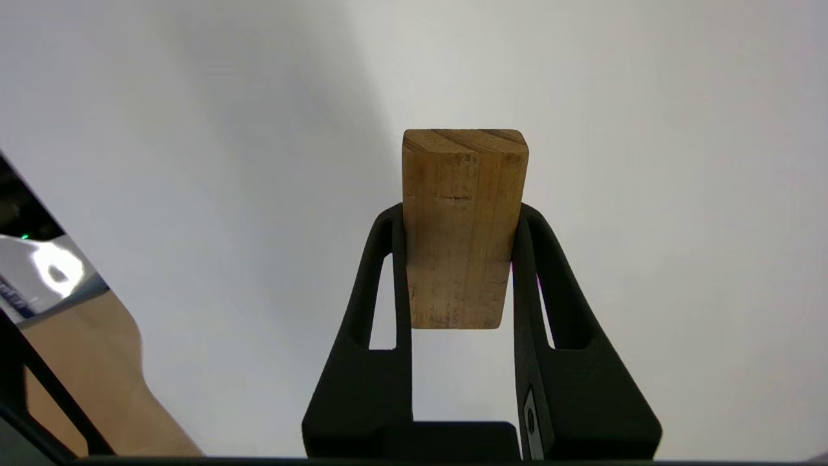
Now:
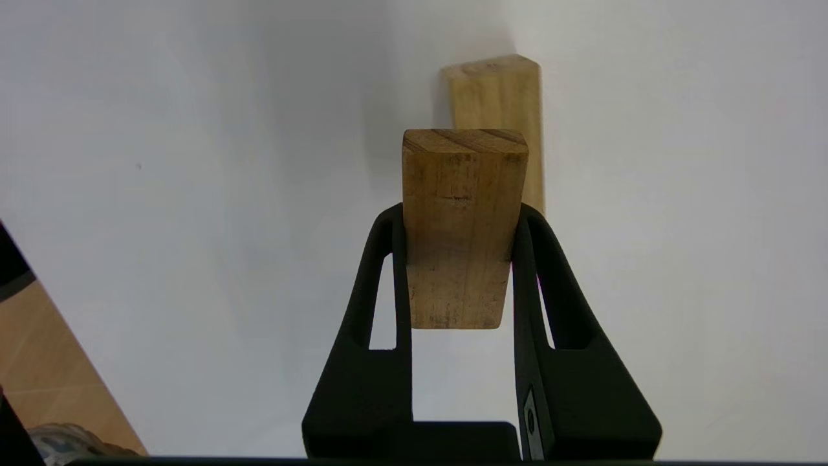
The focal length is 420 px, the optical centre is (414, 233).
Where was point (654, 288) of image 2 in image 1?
[593, 71]
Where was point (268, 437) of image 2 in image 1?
[278, 319]
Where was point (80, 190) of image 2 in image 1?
[38, 75]
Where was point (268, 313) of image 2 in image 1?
[242, 173]
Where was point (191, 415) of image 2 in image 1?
[198, 307]
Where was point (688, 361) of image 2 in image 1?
[654, 146]
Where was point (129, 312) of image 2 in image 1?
[113, 199]
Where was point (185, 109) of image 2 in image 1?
out of view
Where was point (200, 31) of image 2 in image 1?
out of view
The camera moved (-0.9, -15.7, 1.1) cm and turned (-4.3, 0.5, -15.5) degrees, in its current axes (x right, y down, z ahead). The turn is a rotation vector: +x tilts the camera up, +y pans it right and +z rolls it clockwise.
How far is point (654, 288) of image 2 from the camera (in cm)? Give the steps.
Same point in image 1: (593, 71)
Lens distortion: small
Without the rotation = (593, 71) rotated by (4.3, -0.5, 15.5) degrees = (635, 90)
Disparity in y = 90 - 288 = -198 px
Pixels from centre = 90 - 233 = -143 px
Depth = (focal length * move down - pixels from centre * move ahead) / disparity = (420 * (-15.7) - (-143) * 1.1) / (-198) = (-6594 - (-157.3)) / (-198) = -6436.7 / (-198) = 32.5 cm
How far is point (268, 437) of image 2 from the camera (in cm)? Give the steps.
Same point in image 1: (278, 319)
Lens distortion: small
Without the rotation = (278, 319) rotated by (4.3, -0.5, 15.5) degrees = (261, 248)
Disparity in y = 248 - 437 = -189 px
Pixels from centre = 248 - 233 = 15 px
Depth = (focal length * move down - pixels from centre * move ahead) / disparity = (420 * (-15.7) - 15 * 1.1) / (-189) = (-6594 - 16.5) / (-189) = -6610.5 / (-189) = 35.0 cm
